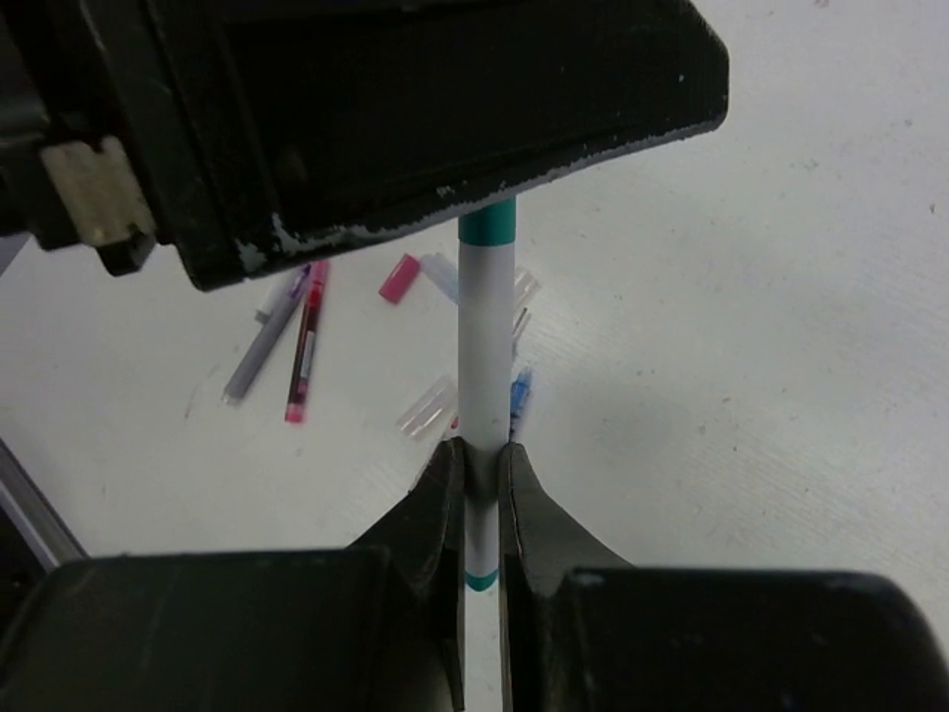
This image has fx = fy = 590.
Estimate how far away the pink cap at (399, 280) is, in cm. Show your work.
Real size ≈ 3.2 cm
Endpoints: (386, 300), (415, 258)
Size in the image = √((415 − 386)² + (300 − 258)²) = 51 px
Distance = focal length × real size / size in the image = 590 × 3.2 / 51 = 37.0 cm
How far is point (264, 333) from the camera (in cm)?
37.7
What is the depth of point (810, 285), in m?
0.29
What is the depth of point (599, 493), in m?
0.29
